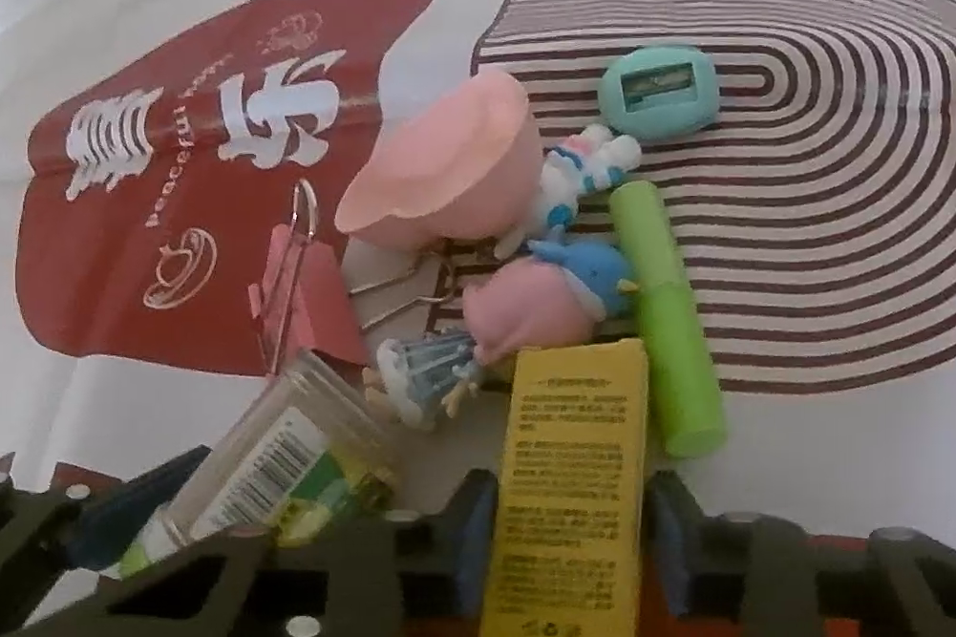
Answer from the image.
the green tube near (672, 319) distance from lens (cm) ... 18
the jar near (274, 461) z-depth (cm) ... 15
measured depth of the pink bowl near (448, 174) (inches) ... 8
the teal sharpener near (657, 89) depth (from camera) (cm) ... 22
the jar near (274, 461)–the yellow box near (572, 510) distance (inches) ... 3
